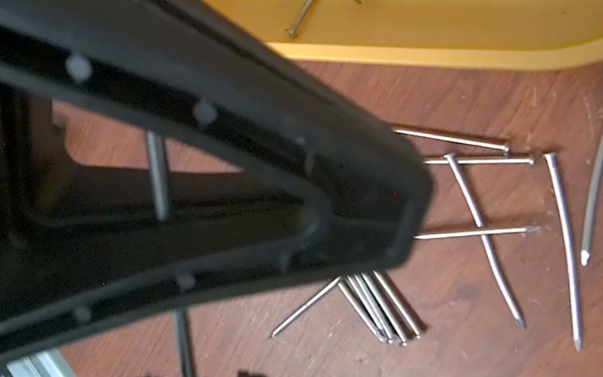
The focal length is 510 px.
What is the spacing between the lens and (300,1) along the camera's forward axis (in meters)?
0.26

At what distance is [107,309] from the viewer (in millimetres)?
83

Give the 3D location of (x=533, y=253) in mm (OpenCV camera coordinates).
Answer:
(93, 23, 240)

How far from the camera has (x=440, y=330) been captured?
0.26 m

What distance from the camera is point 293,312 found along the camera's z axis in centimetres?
28.1

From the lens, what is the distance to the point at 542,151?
235 millimetres

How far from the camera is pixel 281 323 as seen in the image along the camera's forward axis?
0.931ft

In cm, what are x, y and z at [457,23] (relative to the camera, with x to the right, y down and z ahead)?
(6.8, -7.0, 23.9)

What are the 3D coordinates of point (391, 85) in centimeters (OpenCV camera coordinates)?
(4.1, -4.7, 25.3)

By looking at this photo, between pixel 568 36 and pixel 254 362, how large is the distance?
20.8 centimetres

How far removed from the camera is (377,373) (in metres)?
0.27

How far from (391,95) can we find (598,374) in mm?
130

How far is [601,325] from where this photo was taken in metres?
0.23

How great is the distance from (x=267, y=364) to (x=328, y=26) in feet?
0.56

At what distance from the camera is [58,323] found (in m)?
0.08
